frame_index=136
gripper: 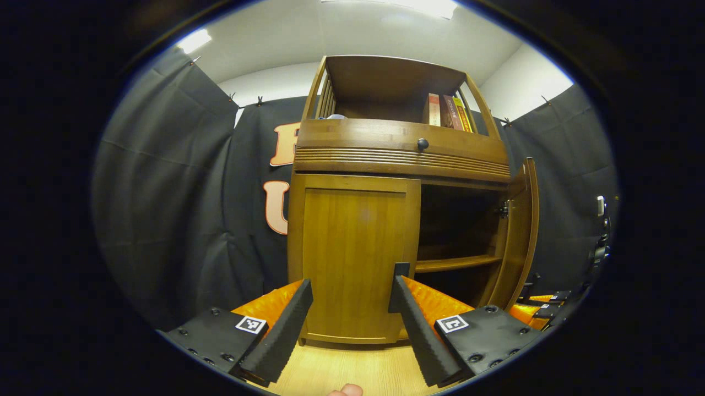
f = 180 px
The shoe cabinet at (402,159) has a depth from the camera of thirty-six centimetres.
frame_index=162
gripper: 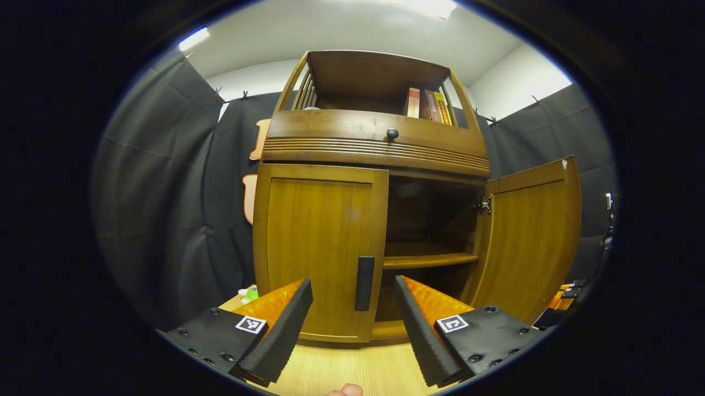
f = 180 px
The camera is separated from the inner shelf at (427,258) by thirty-nine centimetres.
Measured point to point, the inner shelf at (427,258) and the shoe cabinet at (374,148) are thirty-three centimetres apart.
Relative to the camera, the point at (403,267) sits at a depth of thirty-six centimetres.
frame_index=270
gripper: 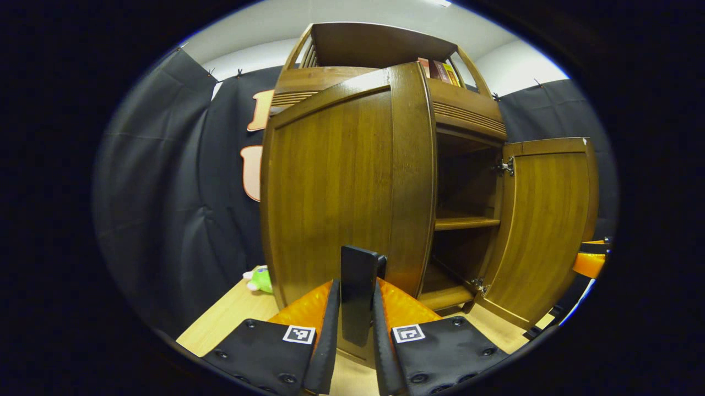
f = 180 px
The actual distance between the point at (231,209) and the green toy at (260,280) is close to fifty-one centimetres.
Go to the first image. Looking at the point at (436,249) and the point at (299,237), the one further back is the point at (436,249).
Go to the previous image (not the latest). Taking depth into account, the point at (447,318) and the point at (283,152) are thirty-nine centimetres apart.
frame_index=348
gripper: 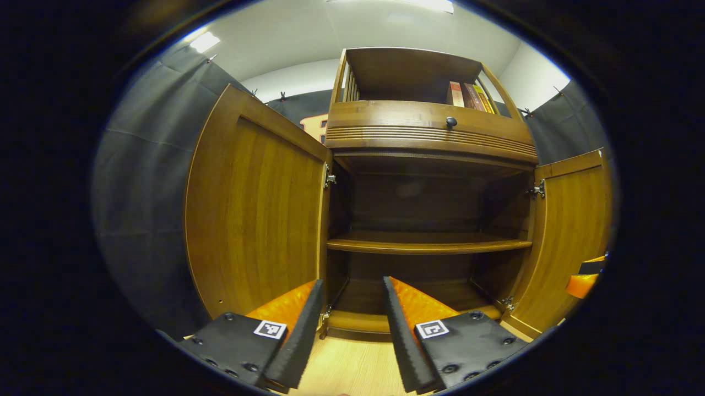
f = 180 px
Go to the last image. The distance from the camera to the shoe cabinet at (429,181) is sixty-five centimetres.
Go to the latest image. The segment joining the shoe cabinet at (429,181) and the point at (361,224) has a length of thirty-four centimetres.
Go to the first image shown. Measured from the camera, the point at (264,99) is ninety-seven centimetres away.
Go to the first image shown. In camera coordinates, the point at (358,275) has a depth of thirty-four centimetres.
